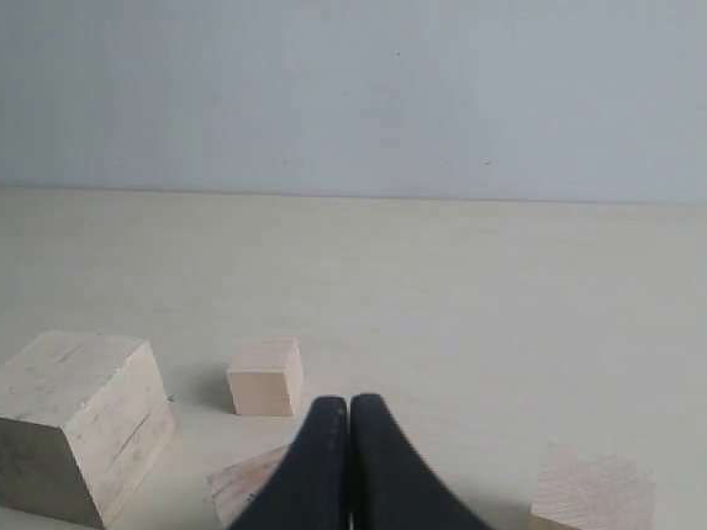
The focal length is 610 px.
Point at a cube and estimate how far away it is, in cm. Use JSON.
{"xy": [67, 425], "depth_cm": 31.4}
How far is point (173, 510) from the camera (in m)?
0.356
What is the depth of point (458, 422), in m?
0.392
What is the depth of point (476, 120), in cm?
65.7
